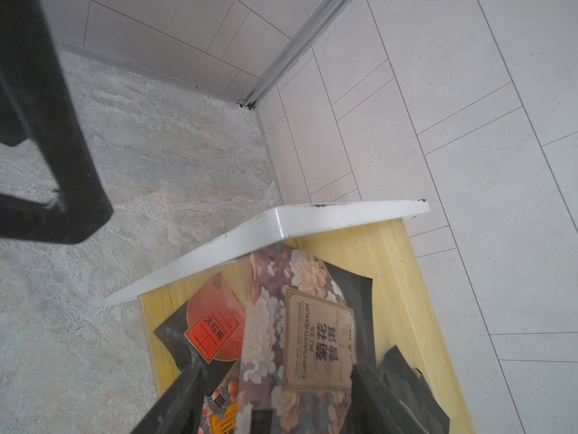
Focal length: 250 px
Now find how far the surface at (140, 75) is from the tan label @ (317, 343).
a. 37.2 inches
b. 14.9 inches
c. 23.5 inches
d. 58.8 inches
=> c.
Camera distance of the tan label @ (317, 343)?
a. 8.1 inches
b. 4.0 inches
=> b.
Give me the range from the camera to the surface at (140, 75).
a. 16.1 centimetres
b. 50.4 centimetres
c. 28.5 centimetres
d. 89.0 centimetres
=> b.
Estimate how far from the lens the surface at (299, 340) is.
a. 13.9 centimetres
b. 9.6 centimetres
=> b.
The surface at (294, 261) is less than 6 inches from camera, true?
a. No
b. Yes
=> b.
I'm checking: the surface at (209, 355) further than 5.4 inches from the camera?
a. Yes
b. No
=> a.
